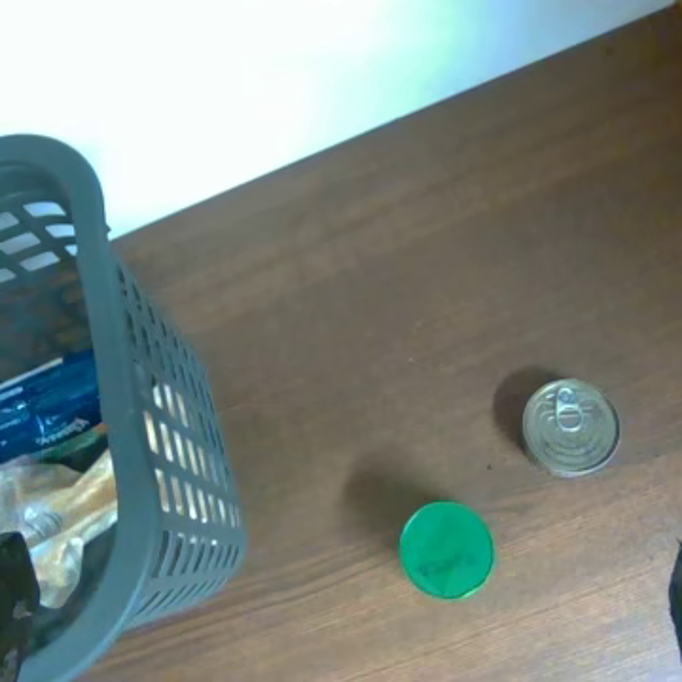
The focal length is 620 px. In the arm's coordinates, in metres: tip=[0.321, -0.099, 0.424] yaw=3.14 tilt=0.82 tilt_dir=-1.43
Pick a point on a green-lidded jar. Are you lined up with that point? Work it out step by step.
Green-lidded jar: at (449, 556)
Where the gripper would land if it went straight down: (441, 581)
Error right in the image ≈ 0.006 m
Error up in the image ≈ 0.016 m
Image right, in the arm's axes = (cos(yaw), sin(yaw)) = (cos(3.14), sin(3.14)) = (-1.000, 0.002)
Image up, in the arm's axes = (-sin(yaw), cos(yaw)) = (-0.002, -1.000)
Move = error right · image right + error up · image up = 0.006 · (-1.000, 0.002) + 0.016 · (-0.002, -1.000) = (-0.006, -0.016) m
New position = tip + move = (0.321, -0.099) + (-0.006, -0.016) = (0.315, -0.115) m
Distance to move = √((-0.006)² + (-0.016)²) = 0.017 m
Lined up (within 0.02 m)? 0.017 < 0.02, so yes
